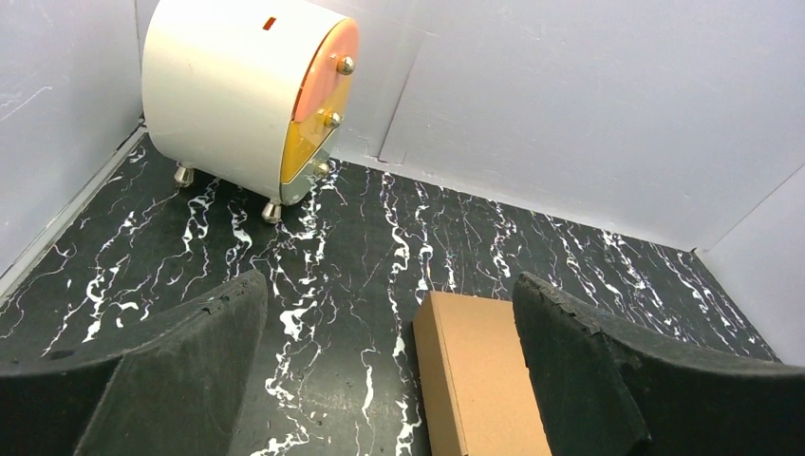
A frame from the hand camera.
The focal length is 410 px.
How far left or right should I steer the arm to line up with the box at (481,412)? Give it in millimetres.
83 millimetres right
What advance is still needed to bring the fingertips level with the box? Give it in millimetres.
32 millimetres
